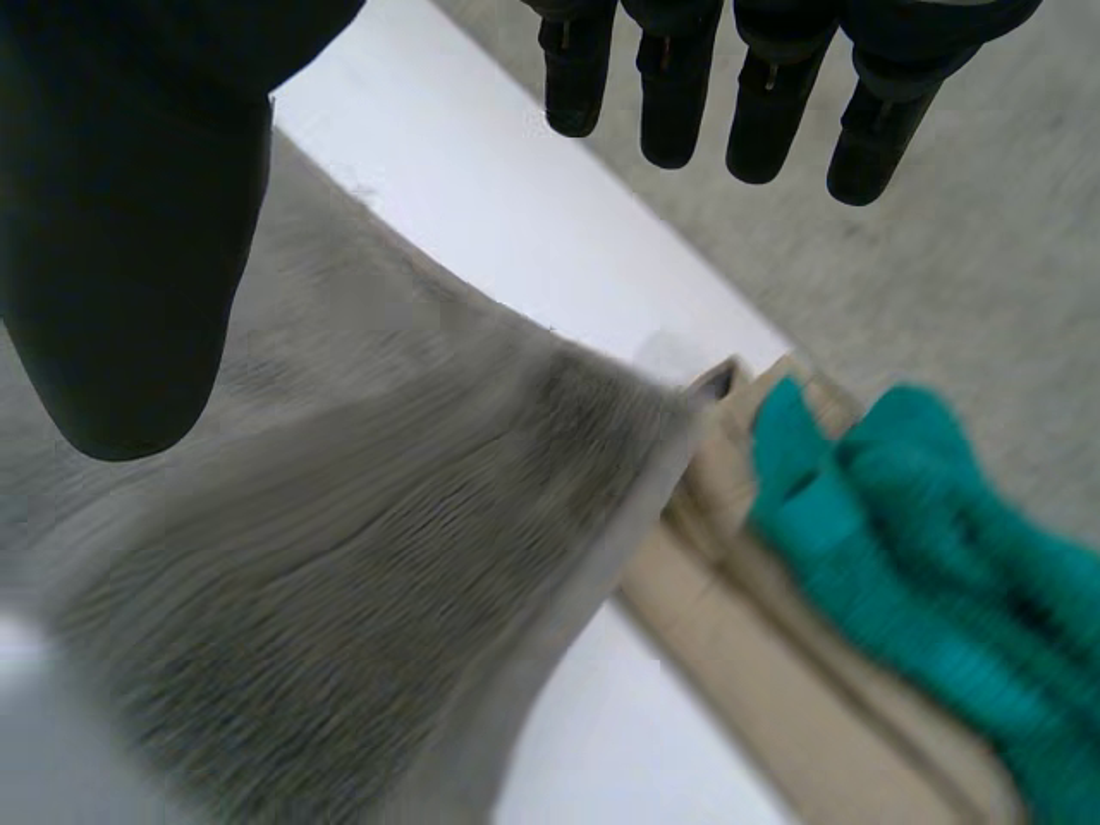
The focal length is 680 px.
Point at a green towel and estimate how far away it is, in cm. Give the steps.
Location: (965, 597)
Edge pixels: (881, 661), (1023, 516)
Span in the image = sqrt((1023 - 881)^2 + (661 - 516)^2) = 203 px
Actual span: about 6.6 cm
Distance = focal length * actual span / span in the image = 680 * 6.6 / 203 = 22.1 cm
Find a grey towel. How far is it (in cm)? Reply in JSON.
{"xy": [318, 609], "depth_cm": 18.2}
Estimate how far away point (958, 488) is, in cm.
21.6
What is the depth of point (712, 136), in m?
0.587
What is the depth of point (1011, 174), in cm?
50.8
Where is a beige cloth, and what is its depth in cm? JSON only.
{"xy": [849, 743], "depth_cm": 23.4}
